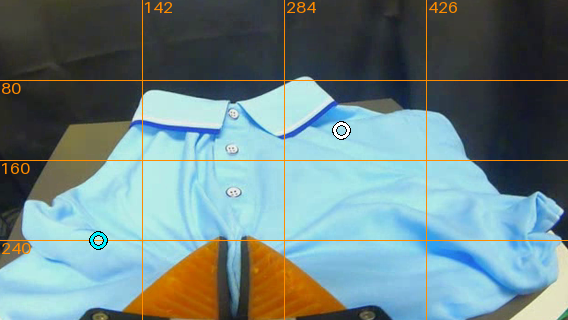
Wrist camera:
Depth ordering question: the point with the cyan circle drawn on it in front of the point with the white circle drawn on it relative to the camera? Yes.
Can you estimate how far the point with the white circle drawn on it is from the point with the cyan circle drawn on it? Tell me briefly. The distance is about 21.6 cm.
